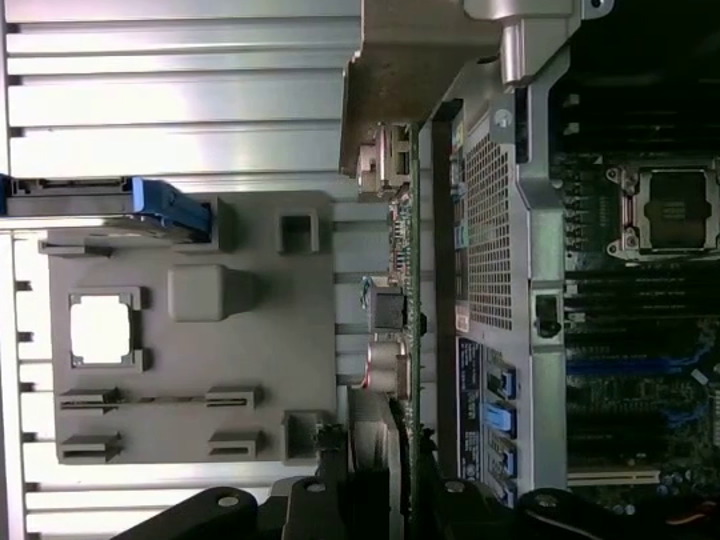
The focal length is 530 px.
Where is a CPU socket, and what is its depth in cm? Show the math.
Position in the image: (674, 200)
Edges: (671, 160), (674, 258)
Size in the image = √((674 − 671)² + (258 − 160)²) = 98 px
Actual size ≈ 7.3 cm
Distance = focal length × actual size ÷ size in the image = 530 × 7.3 ÷ 98 = 39.5 cm
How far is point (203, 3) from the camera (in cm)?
40.2
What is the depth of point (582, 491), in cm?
39.2
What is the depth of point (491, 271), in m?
0.301
